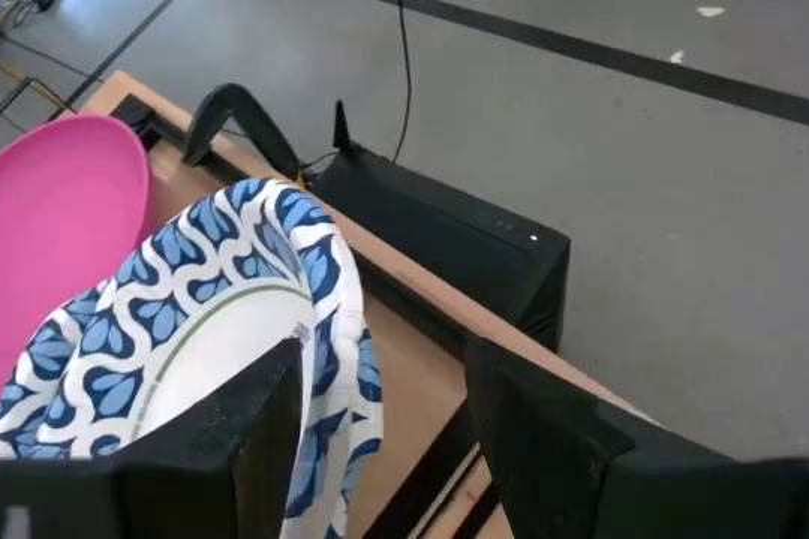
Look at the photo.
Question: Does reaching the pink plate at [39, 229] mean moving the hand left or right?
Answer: Left.

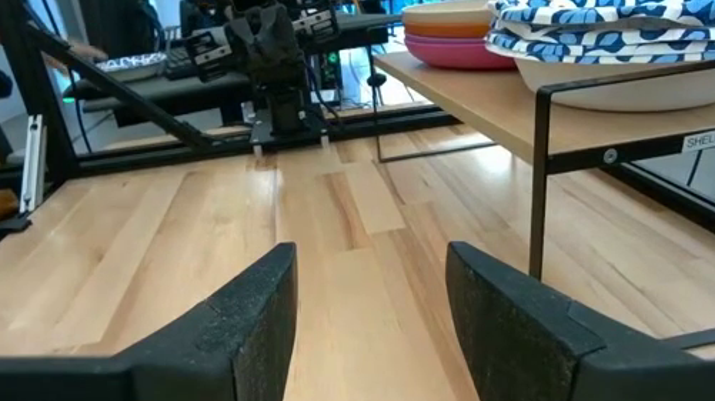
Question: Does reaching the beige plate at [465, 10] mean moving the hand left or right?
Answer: Right.

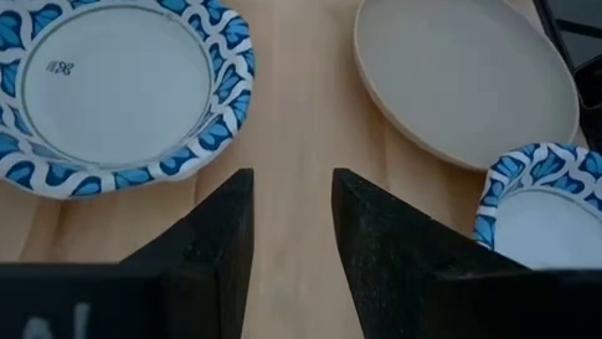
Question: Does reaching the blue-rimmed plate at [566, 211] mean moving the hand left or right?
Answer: Right.

